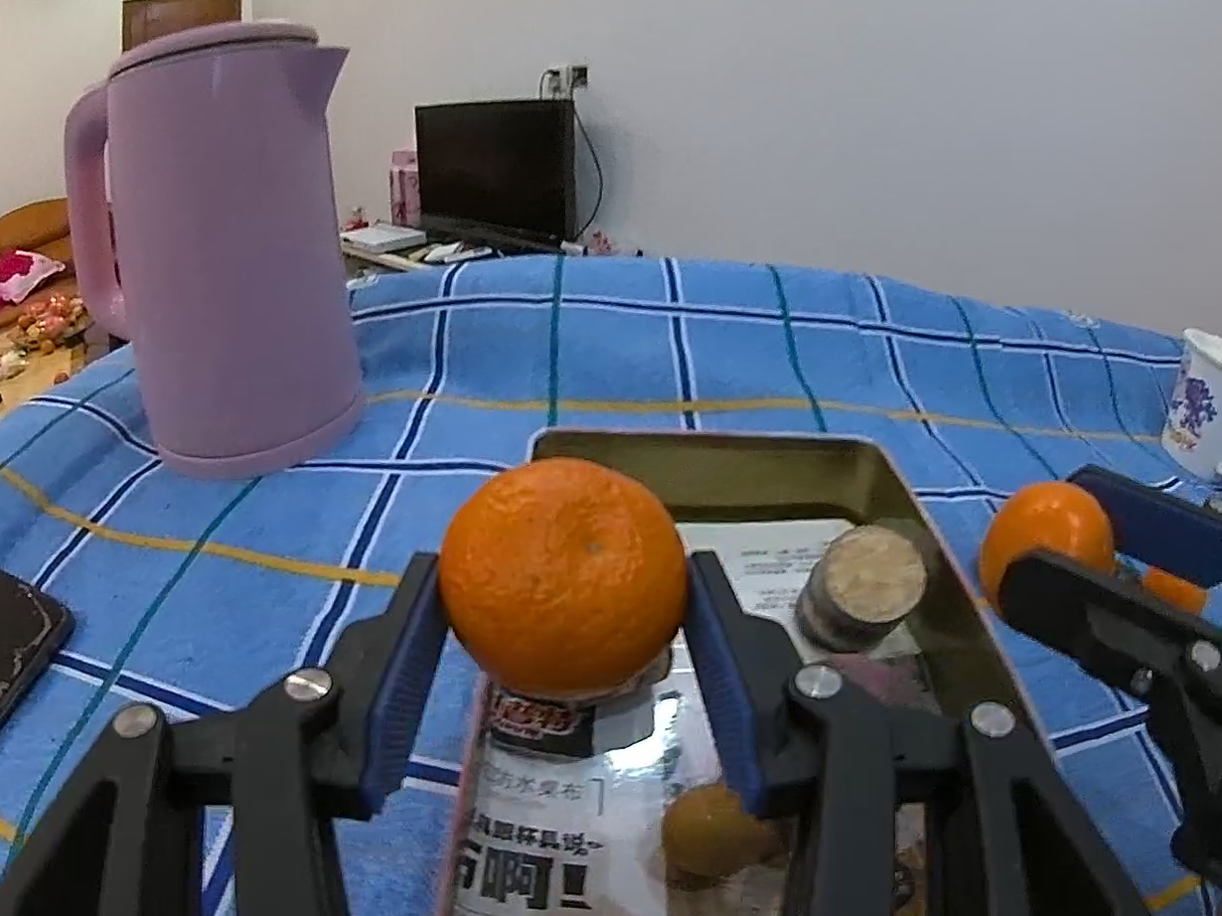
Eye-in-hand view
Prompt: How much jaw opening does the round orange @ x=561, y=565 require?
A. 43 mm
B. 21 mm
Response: A

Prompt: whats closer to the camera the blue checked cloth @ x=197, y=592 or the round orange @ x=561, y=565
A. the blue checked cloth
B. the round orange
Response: B

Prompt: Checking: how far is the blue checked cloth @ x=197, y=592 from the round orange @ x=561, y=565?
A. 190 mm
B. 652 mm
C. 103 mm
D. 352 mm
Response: A

